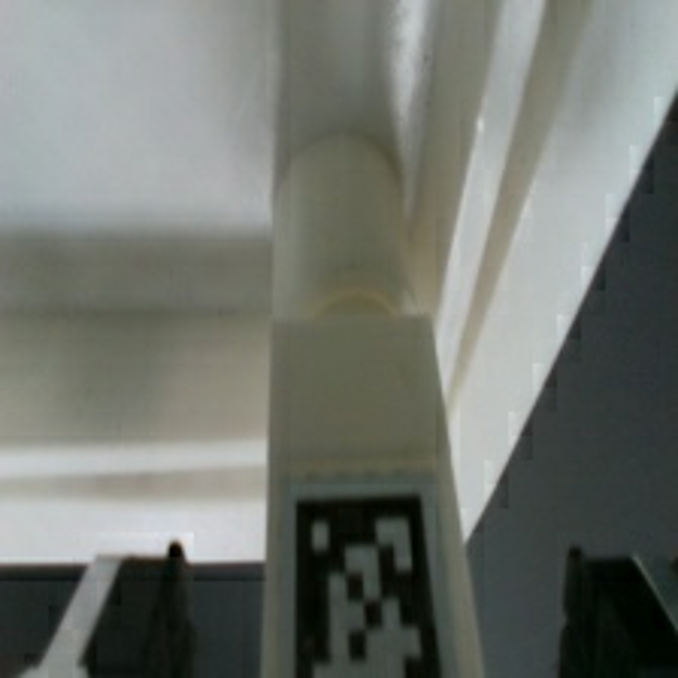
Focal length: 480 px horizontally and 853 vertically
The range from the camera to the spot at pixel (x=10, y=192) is 0.114 metres.
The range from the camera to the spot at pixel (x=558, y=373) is 0.170 metres.
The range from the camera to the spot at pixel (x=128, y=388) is 0.123 metres.
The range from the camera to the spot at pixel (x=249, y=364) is 0.132 metres.
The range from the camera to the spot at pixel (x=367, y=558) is 0.078 metres.
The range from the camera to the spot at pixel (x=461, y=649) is 0.069 metres.
